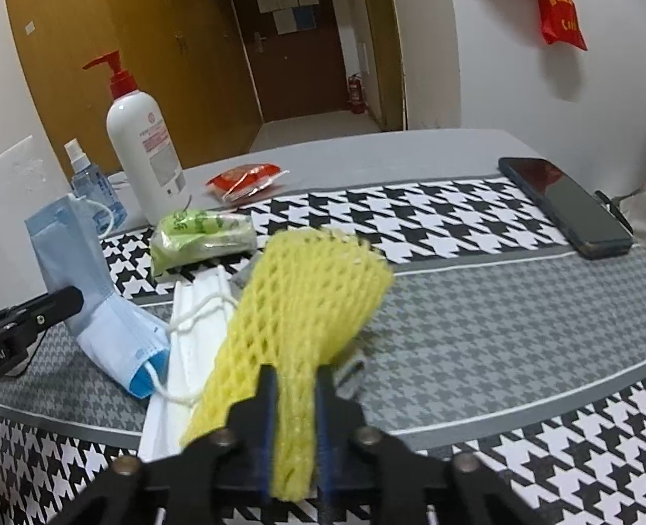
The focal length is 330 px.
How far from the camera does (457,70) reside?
1.006 metres

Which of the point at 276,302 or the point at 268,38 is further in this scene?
the point at 268,38

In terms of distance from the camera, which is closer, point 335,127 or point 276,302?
point 276,302

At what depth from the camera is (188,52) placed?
160.5 cm

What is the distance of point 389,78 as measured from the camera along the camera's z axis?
7.680ft

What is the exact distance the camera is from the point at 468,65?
95.8 centimetres

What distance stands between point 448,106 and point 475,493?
4.748ft

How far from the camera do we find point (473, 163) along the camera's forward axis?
13.07 inches

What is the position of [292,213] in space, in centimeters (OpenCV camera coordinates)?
(-2.7, -4.5, 29.1)

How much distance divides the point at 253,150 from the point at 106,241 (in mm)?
2734

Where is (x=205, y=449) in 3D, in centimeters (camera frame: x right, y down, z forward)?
(-2.8, 4.6, 6.6)

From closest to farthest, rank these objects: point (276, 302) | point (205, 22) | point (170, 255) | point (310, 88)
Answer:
1. point (276, 302)
2. point (170, 255)
3. point (205, 22)
4. point (310, 88)

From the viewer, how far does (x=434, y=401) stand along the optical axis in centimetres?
13.9

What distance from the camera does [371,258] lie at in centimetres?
15.1

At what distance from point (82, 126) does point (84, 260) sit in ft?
4.882

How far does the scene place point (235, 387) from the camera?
0.115m

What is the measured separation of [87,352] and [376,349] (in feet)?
0.602

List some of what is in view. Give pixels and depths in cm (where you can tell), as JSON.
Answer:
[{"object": "yellow foam net sleeve", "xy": [310, 296]}, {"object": "dark phone", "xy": [568, 206]}, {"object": "red packet", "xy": [249, 177], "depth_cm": 31.1}, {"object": "green packet", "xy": [199, 238], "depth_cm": 22.9}]
